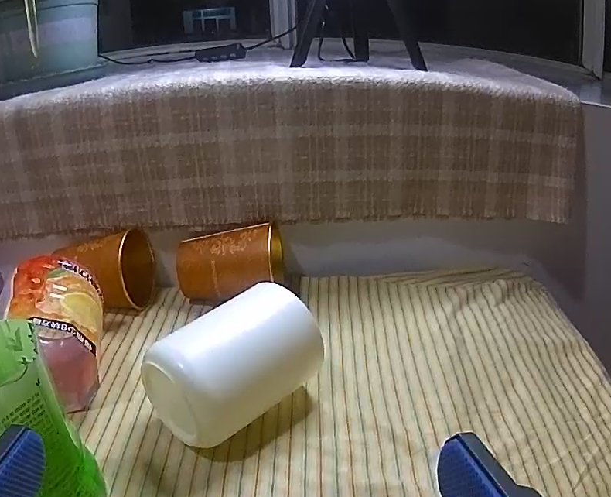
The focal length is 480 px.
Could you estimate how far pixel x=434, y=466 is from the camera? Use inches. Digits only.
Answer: 9.9
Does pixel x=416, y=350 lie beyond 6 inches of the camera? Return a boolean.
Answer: True
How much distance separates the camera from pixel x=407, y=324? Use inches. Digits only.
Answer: 14.8
